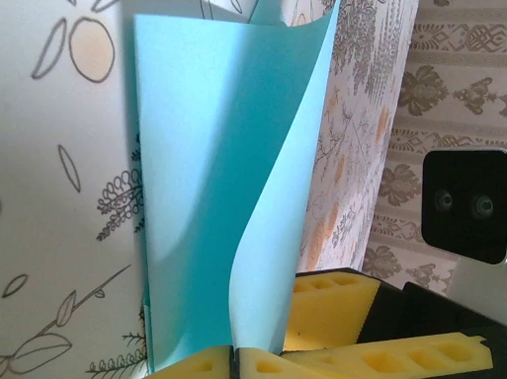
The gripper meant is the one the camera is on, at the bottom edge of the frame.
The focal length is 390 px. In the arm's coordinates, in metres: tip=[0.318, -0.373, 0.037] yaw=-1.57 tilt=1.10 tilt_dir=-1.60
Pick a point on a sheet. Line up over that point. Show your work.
Sheet: at (205, 166)
Spot straight below the gripper: (187, 348)
Gap right in the image ≈ 0.014 m
Gap up in the image ≈ 0.045 m
Image right, in the arm's axes = (cos(yaw), sin(yaw)) = (cos(-1.57), sin(-1.57)) = (0.001, -1.000)
Image up, in the arm's axes = (-sin(yaw), cos(yaw)) = (1.000, 0.001)
Move = gap right * image right + gap up * image up = 0.014 * (0.001, -1.000) + 0.045 * (1.000, 0.001) = (0.045, -0.014) m
Goal = tip + move = (0.318, -0.373) + (0.045, -0.014) = (0.363, -0.387) m
Length of the move = sqrt(0.045^2 + (-0.014)^2) = 0.047 m
Lined up already (within 0.02 m)? 0.047 >= 0.02, so no
